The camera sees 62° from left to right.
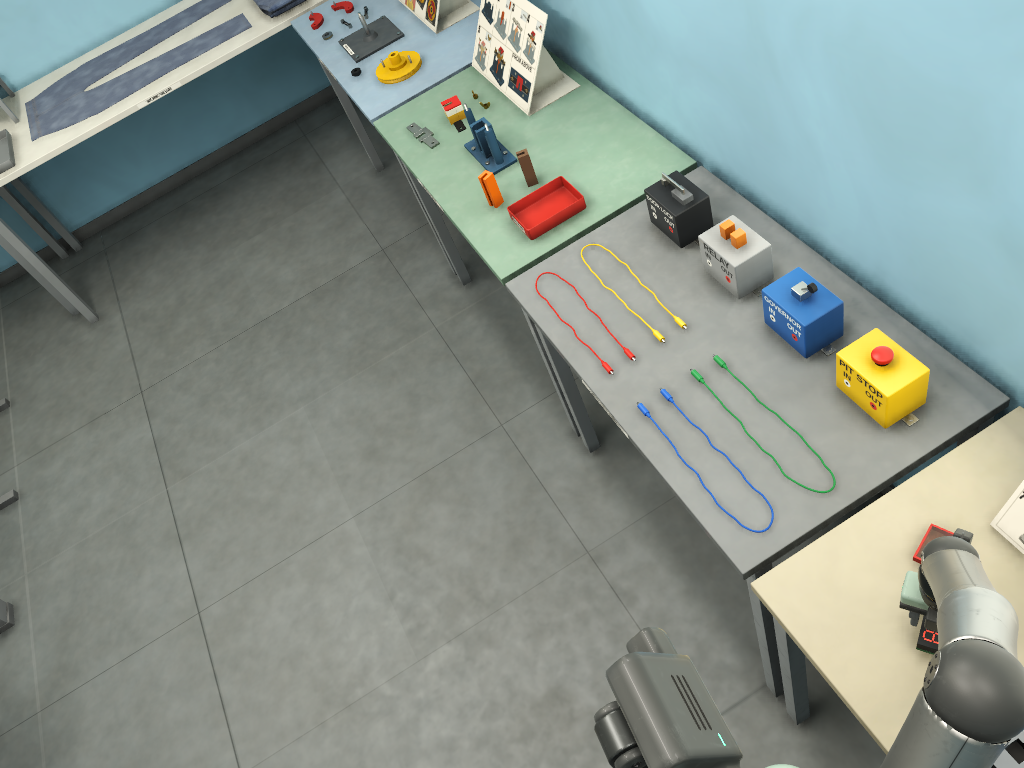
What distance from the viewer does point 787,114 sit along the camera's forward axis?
1810 millimetres

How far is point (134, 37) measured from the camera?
3926mm

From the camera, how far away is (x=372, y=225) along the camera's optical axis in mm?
3884

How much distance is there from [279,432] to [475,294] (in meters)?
0.934

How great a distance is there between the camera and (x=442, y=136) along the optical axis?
271.3 centimetres

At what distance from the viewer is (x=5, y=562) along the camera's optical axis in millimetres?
3275

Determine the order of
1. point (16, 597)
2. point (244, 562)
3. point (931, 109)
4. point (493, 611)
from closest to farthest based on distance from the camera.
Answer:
point (931, 109)
point (493, 611)
point (244, 562)
point (16, 597)

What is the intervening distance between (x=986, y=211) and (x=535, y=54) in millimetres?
1498

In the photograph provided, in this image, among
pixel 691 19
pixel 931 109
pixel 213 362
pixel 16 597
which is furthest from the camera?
pixel 213 362

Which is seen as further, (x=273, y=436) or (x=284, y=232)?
(x=284, y=232)

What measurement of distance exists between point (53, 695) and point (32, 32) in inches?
114.16

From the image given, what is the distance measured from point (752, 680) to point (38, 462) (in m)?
2.974

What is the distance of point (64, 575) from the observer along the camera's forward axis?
3146 millimetres

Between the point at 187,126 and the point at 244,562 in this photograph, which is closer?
the point at 244,562

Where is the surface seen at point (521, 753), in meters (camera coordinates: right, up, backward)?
(0.025, -0.990, -2.281)

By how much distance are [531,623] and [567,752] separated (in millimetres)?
378

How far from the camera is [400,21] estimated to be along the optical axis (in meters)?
3.267

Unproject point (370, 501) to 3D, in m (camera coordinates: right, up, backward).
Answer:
(-0.488, -0.405, -2.938)

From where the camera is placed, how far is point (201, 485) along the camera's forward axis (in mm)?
3217

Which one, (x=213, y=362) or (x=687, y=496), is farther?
(x=213, y=362)

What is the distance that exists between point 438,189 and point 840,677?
173.8cm

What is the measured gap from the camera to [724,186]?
7.215 ft

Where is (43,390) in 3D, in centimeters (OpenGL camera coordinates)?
(-212.4, -2.9, -386.0)
